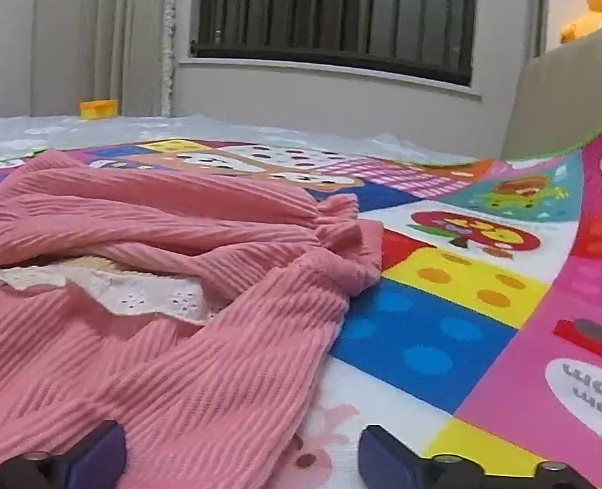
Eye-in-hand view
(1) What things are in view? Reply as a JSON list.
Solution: ["pink ribbed garment", "colourful patterned mat", "window with bars", "curtain", "small yellow-orange object", "wall", "gripper fingers"]
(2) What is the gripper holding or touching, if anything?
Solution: The gripper doesn't appear to be holding anything, though one finger is right by the pink ribbed cloth.
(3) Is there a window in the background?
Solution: Yes, there is.
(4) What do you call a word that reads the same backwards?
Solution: A palindrome.
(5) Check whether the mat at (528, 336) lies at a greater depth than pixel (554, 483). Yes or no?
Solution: yes
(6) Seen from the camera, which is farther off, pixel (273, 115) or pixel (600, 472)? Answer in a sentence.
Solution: Comparing how far pixel (273, 115) and pixel (600, 472) are from the camera, the farther is pixel (273, 115).
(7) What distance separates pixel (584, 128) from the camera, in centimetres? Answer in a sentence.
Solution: Pixel (584, 128) sits 61.4 centimeters from the camera.
